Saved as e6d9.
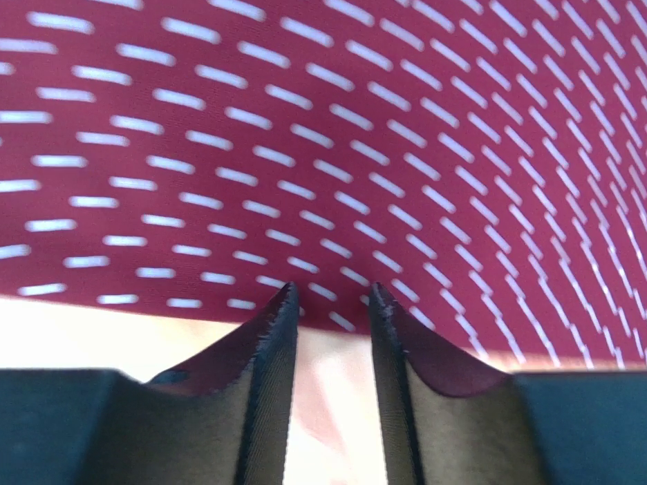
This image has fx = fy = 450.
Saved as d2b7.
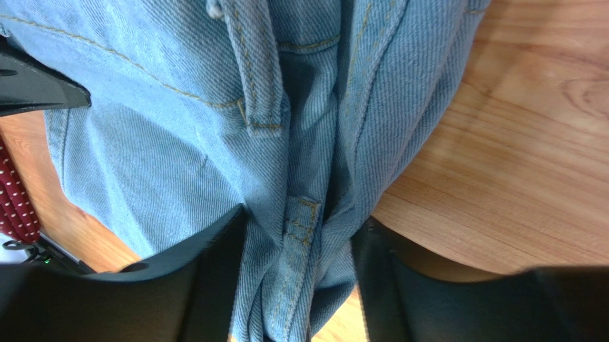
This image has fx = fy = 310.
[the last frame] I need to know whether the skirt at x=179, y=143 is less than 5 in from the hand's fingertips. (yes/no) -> Yes.
